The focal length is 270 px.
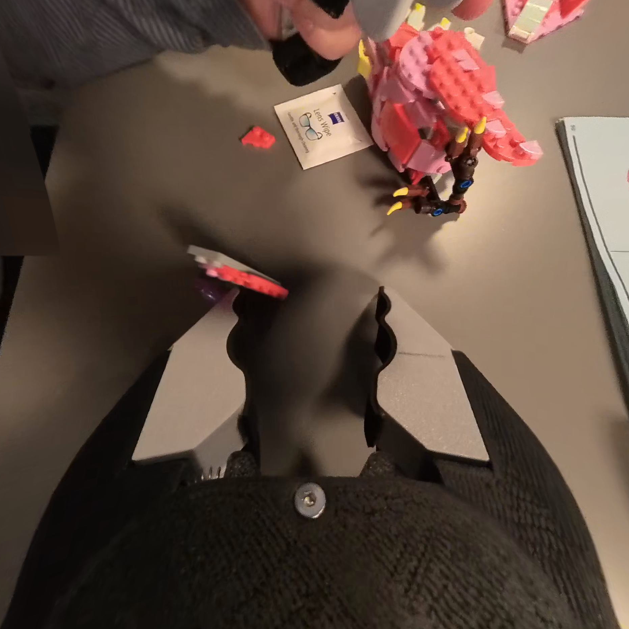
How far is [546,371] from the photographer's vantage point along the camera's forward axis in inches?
5.58

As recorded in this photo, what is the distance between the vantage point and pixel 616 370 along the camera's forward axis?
0.142 m

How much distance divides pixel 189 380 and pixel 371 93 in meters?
0.201

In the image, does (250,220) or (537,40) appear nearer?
(250,220)

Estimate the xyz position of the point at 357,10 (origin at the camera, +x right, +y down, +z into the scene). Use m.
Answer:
(0.014, -0.098, 0.087)

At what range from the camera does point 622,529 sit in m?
0.124

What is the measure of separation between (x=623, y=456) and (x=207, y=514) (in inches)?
7.43

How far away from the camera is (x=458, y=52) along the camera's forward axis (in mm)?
135

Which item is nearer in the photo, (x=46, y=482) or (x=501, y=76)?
(x=46, y=482)

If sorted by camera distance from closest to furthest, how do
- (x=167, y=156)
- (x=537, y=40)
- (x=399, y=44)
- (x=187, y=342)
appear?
(x=187, y=342) < (x=399, y=44) < (x=167, y=156) < (x=537, y=40)

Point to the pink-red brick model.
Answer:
(440, 109)

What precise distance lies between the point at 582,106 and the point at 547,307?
15.2 centimetres

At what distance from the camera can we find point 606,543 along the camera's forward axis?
0.123 meters

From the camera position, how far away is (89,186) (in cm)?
17.2

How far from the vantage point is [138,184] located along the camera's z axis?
172mm

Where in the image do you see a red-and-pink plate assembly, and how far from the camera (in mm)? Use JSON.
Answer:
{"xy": [241, 276], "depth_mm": 112}

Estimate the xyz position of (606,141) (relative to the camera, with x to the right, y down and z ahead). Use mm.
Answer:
(186, -110, 174)

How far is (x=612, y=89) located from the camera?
0.618 feet

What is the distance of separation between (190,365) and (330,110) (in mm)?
191

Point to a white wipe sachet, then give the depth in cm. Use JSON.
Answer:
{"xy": [321, 127], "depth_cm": 18.1}
